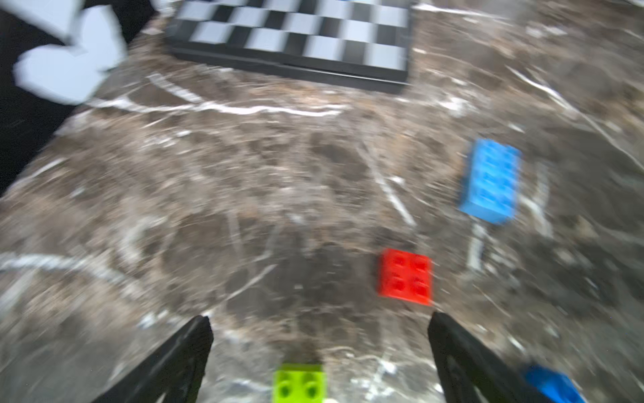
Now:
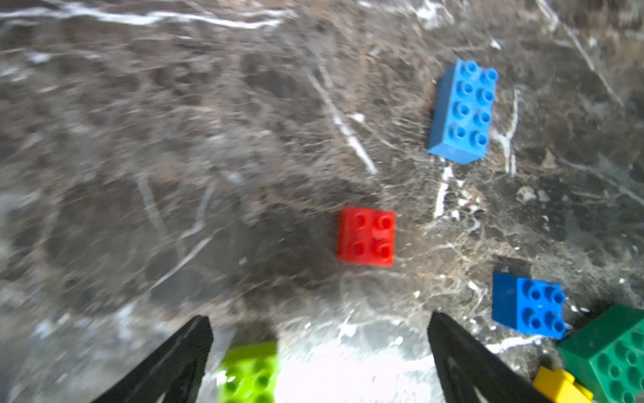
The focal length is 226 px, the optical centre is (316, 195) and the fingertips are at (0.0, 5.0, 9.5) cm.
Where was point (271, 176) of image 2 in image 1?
[326, 220]
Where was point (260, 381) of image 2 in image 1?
[309, 391]
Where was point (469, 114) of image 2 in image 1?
[492, 180]
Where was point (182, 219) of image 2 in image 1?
[256, 247]
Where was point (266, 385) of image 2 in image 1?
[314, 396]
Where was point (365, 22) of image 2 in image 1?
[402, 112]
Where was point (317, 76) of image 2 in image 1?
[364, 148]
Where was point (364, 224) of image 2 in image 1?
[402, 264]
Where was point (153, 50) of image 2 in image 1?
[251, 129]
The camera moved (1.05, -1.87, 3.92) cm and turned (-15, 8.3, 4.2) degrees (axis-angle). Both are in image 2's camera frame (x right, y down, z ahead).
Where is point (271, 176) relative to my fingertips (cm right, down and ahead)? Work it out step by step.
Match in image 1: (326, 220)
Lens distortion: small
Corrected for the turn = (326, 220) rotated by (15, -8.3, -4.2) degrees = (293, 161)
Disparity in x = 293 - 271 = 22 px
Pixels from centre = 293 - 316 = -23 px
Depth = (focal length * move right - pixels from centre * move ahead) / disparity = (226 * 1.05 - (-23) * 3.92) / 22 = (237.3 - (-90.16)) / 22 = 327.46 / 22 = 14.9 cm
Right of the camera = (x - centre x) * depth / focal length = (271 - 316) * 14.9 / 226 = -3.0 cm
Down from the camera = (y - centre y) * depth / focal length = (176 - 195) * 14.9 / 226 = -1.3 cm
Offset = (right, down, depth) - fingertips = (-3.0, -1.3, 14.9) - (0.0, 5.0, 9.5) = (-3.0, -6.3, 5.4) cm
Between the fingers? no
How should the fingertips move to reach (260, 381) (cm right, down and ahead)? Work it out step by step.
Match in image 1: (309, 391)
Lens distortion: small
Corrected for the turn = (309, 391) rotated by (15, -8.3, -4.2) degrees = (290, 307)
Disparity in y = 307 - 381 = -74 px
Pixels from centre = 307 - 195 = 112 px
Depth = (focal length * move down - pixels from centre * move ahead) / disparity = (226 * (-1.87) - 112 * 3.92) / (-74) = (-422.62 - 439.04) / (-74) = -861.66 / (-74) = 11.6 cm
Right of the camera ≈ -2.9 cm
Down from the camera ≈ 8.9 cm
Offset = (right, down, depth) - fingertips = (-2.9, 8.9, 11.6) - (0.0, 5.0, 9.5) = (-2.9, 3.9, 2.1) cm
Between the fingers? no
